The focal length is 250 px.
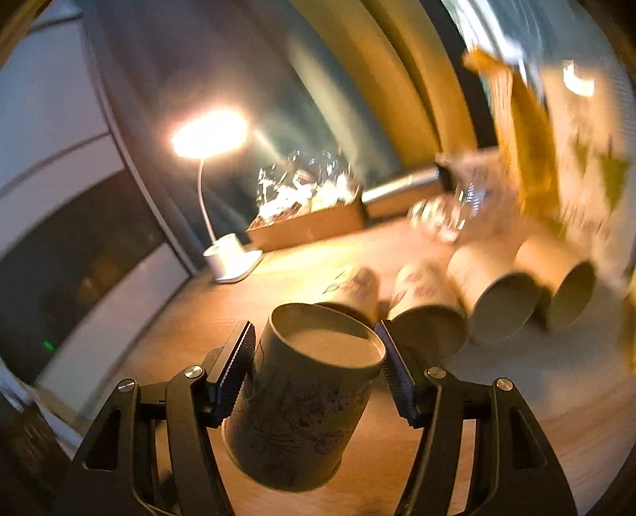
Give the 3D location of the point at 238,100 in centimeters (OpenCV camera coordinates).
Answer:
(-16.6, -35.7, 43.9)

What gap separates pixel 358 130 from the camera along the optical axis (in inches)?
15.48

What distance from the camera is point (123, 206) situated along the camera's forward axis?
18.36 inches

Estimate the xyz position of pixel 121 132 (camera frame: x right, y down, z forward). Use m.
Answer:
(-0.523, -0.351, 0.442)

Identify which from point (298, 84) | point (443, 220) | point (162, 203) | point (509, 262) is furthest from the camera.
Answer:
point (162, 203)

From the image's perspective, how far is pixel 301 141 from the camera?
50.0cm

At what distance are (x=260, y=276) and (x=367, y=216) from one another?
0.778ft

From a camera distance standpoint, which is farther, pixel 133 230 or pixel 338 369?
pixel 133 230

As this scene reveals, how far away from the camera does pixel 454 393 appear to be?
61mm

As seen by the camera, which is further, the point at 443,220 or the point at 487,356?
the point at 443,220

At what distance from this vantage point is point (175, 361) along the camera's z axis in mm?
337

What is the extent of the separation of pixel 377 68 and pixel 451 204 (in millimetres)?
256

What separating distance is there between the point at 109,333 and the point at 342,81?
695mm

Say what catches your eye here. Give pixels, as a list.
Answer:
- table (568, 418)

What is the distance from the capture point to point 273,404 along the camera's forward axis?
8.1cm

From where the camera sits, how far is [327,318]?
11.5 cm

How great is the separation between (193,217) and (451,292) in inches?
25.74

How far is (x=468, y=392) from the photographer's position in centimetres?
6.5
